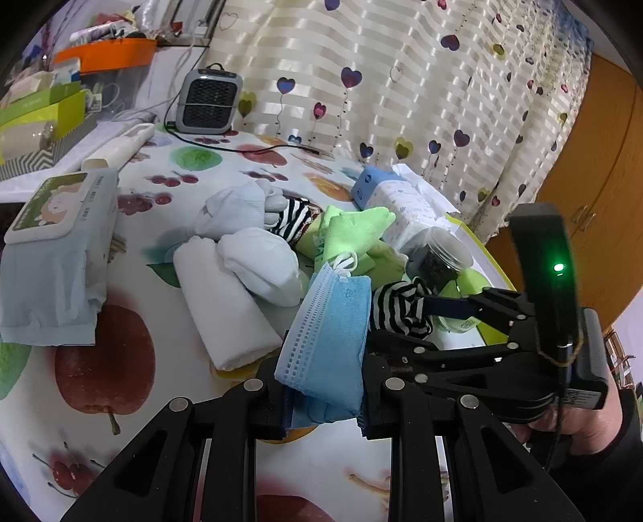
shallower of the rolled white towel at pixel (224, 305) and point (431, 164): The rolled white towel at pixel (224, 305).
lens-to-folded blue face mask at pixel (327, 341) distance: 8.6 centimeters.
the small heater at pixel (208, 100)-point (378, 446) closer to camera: Point (378, 446).
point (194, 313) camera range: 14.3 centimeters.
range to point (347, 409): 7.1 centimeters.
